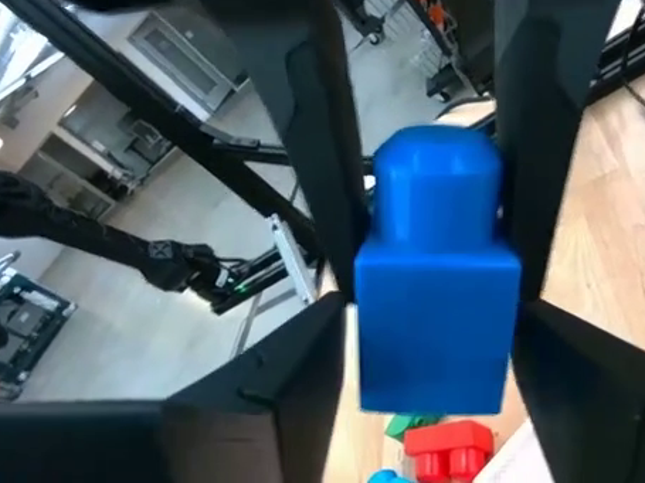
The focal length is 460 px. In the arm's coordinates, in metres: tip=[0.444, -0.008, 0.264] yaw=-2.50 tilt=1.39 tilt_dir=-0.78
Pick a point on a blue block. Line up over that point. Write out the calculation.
Blue block: at (437, 261)
Going straight down, the gripper lands at: (424, 308)
Gap right in the image ≈ 0.015 m
Gap up in the image ≈ -0.013 m, after correcting for the viewing angle (in raw pixels, the point is above the landing spot)
Image right, in the arm's axes = (cos(yaw), sin(yaw)) = (cos(-2.50), sin(-2.50)) = (-0.801, -0.598)
Image up, in the arm's axes = (-sin(yaw), cos(yaw)) = (0.598, -0.801)
Move = gap right × image right + gap up × image up = 0.015 × (-0.801, -0.598) + (-0.013) × (0.598, -0.801) = (-0.020, 0.001) m
Goal = tip + move = (0.444, -0.008) + (-0.020, 0.001) = (0.424, -0.007) m
Length of the move = √((-0.020)² + 0.001²) = 0.02002 m
Lined up before moving (within 0.02 m)? 0.02002 ≥ 0.02, so no
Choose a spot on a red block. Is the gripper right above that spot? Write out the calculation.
Red block: at (450, 446)
Going straight down, the gripper lands at: (424, 308)
Gap right in the image ≈ -0.123 m, after correcting for the viewing angle (in raw pixels, the point is right of the landing spot)
Gap up in the image ≈ 0.112 m, after correcting for the viewing angle (in raw pixels, the point is below the landing spot)
Image right, in the arm's axes = (cos(yaw), sin(yaw)) = (cos(-2.50), sin(-2.50)) = (-0.801, -0.598)
Image up, in the arm's axes = (-sin(yaw), cos(yaw)) = (0.598, -0.801)
Move = gap right × image right + gap up × image up = -0.123 × (-0.801, -0.598) + 0.112 × (0.598, -0.801) = (0.165, -0.016) m
Goal = tip + move = (0.444, -0.008) + (0.165, -0.016) = (0.609, -0.024) m
Length of the move = √(0.165² + (-0.016)²) = 0.166 m
Lined up (within 0.02 m)? 0.166 ≥ 0.02, so no
